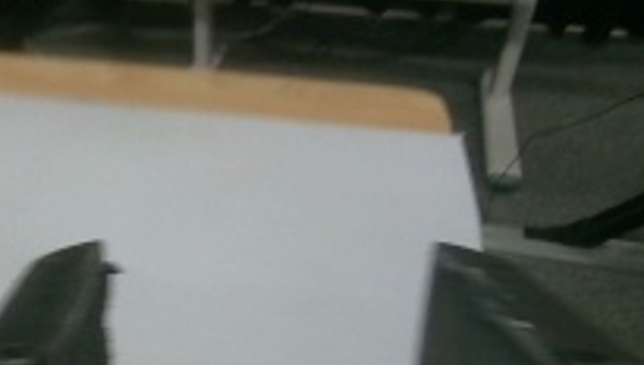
When the surface at (246,143) and the surface at (284,347) are compared by distance to the camera, the closer is the surface at (284,347).
The additional distance from the camera to the surface at (585,240), beyond the surface at (133,256), is 1011 mm.
Comparing the surface at (589,130) and the surface at (409,325), the more distant object is the surface at (589,130).
A string stretched from the surface at (130,347) to the surface at (409,325) would measure 117 mm.
The estimated depth of the surface at (130,347) from the camera is 262 mm.
From the surface at (585,240) to the surface at (284,347) it is 1151 mm.
